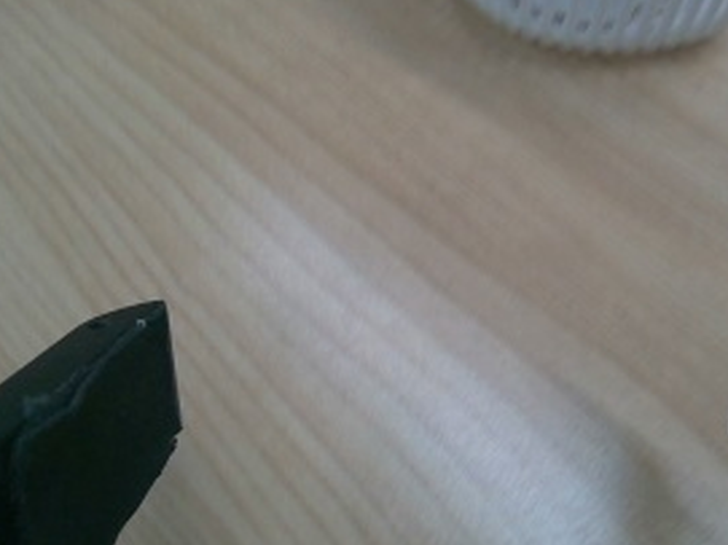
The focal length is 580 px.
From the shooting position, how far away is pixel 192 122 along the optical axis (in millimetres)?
184

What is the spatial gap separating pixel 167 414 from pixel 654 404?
0.318ft

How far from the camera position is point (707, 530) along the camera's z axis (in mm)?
106

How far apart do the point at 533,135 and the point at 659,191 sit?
0.04 metres

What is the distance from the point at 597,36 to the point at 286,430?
0.14 metres

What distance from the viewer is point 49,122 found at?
193mm

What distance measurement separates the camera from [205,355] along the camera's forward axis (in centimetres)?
13.9

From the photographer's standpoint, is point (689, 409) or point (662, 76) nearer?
point (689, 409)

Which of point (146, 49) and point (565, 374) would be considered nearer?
point (565, 374)

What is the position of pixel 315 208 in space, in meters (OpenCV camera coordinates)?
(-0.013, -0.017, 0.160)

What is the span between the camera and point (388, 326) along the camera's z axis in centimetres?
13.7

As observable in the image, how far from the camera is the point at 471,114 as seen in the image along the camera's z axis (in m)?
0.17

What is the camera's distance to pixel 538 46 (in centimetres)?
18.8

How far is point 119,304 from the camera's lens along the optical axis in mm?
150

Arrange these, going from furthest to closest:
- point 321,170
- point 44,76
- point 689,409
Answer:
1. point 44,76
2. point 321,170
3. point 689,409

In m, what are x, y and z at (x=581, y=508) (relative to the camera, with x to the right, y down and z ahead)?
(0.043, 0.047, 0.111)

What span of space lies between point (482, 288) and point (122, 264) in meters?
0.09

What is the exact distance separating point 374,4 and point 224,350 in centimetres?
13.9

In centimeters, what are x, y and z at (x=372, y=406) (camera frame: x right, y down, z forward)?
(0.2, 2.9, 12.7)

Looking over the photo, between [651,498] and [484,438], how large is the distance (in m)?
0.03

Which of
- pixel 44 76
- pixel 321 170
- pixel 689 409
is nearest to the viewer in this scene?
pixel 689 409

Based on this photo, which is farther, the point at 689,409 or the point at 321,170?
the point at 321,170

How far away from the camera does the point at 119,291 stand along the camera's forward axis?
15.1 cm
